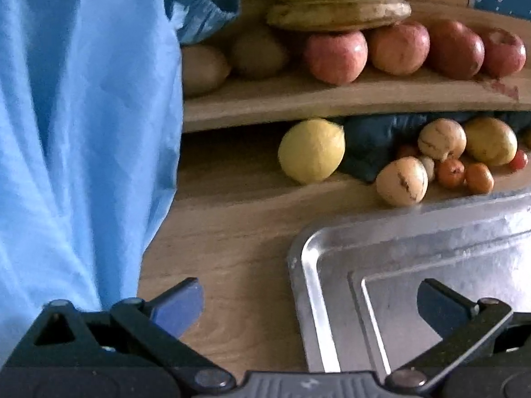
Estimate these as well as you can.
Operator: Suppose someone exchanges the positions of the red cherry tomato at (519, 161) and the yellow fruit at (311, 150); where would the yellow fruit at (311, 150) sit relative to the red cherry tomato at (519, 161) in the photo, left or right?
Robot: right
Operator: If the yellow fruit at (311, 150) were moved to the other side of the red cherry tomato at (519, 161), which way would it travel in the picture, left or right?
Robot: right
